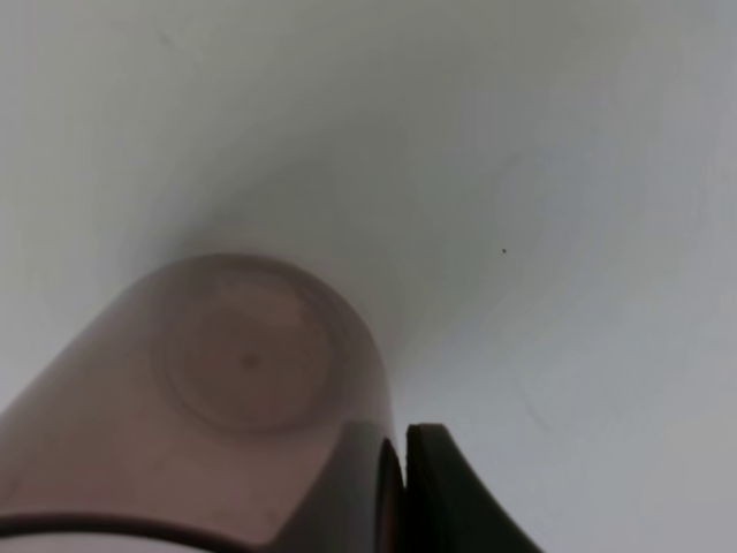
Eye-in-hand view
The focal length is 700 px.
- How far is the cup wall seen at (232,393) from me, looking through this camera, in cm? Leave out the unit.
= 16.8
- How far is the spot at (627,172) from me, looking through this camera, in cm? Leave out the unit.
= 14.1
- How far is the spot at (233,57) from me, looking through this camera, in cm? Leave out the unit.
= 14.3
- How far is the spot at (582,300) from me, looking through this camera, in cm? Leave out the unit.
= 15.1
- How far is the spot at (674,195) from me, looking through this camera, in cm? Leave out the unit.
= 14.1
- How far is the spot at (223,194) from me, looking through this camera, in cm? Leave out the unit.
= 15.3
